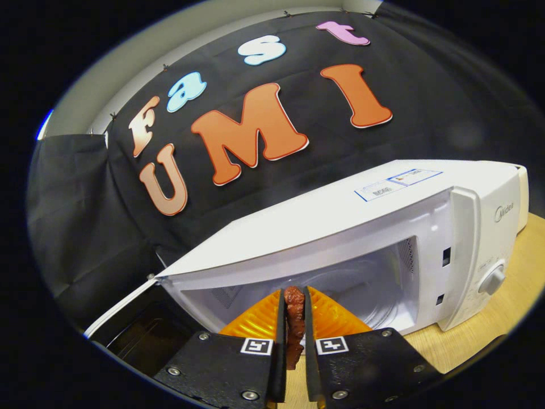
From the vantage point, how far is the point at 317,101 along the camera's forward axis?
488 mm

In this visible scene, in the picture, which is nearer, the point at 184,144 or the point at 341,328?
the point at 341,328

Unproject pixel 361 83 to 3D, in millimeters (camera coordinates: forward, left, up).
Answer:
(432, -287, 478)

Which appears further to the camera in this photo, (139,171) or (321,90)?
(139,171)

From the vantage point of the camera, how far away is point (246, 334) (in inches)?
2.97

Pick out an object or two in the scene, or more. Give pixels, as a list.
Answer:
- white microwave (381, 204)

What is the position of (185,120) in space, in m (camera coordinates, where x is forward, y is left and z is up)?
(0.607, 0.367, 0.390)

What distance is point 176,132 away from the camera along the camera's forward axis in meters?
0.627

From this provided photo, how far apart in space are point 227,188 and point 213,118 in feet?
1.005

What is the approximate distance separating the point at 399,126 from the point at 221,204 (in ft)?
2.326

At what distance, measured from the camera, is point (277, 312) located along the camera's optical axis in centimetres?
10.0

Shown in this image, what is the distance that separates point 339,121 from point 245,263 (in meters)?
0.544

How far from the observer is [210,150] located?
24.02 inches

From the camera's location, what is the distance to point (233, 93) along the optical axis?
54.0 centimetres

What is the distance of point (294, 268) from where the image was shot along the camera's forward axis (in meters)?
0.139

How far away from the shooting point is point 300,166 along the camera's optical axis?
21.90 inches

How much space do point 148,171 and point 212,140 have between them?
407mm

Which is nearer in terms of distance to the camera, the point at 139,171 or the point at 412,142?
the point at 412,142
